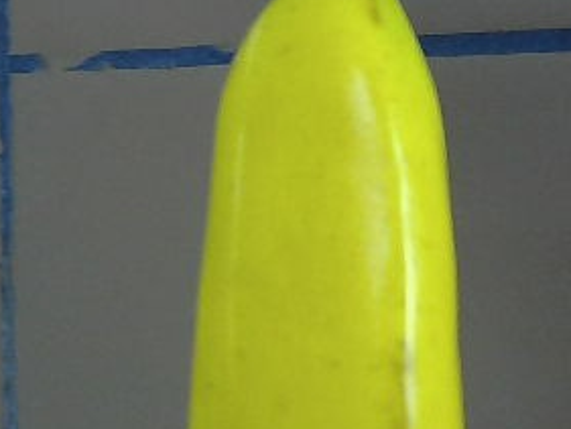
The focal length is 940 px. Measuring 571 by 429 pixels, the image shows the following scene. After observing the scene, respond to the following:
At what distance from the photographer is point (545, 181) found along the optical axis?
0.413 meters

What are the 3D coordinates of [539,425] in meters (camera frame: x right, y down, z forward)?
(0.112, 0.093, 0.422)

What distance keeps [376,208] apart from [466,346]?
315mm

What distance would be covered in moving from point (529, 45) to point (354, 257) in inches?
12.17

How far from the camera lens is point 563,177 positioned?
16.17 inches

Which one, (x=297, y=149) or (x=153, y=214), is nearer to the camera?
(x=297, y=149)

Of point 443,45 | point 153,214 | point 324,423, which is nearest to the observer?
point 324,423

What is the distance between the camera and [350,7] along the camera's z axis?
0.145 metres

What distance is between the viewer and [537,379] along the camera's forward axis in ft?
1.381

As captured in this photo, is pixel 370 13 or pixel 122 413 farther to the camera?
pixel 122 413

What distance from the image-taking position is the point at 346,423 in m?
0.125

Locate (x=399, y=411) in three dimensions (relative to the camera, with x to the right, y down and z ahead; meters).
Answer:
(0.015, 0.026, 0.125)

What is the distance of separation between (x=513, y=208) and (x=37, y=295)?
0.827 ft

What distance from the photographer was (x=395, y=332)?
0.127 meters

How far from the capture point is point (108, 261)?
486 mm

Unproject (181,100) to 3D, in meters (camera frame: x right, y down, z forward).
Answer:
(-0.052, -0.057, 0.467)

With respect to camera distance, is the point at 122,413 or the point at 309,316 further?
the point at 122,413

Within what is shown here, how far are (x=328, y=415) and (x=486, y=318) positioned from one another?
0.313 metres

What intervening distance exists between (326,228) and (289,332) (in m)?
0.015

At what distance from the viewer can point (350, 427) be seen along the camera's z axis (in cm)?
12.5

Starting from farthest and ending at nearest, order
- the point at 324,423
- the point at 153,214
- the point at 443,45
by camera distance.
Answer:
1. the point at 153,214
2. the point at 443,45
3. the point at 324,423

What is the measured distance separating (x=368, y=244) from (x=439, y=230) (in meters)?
0.014

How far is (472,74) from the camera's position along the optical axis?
1.379 feet
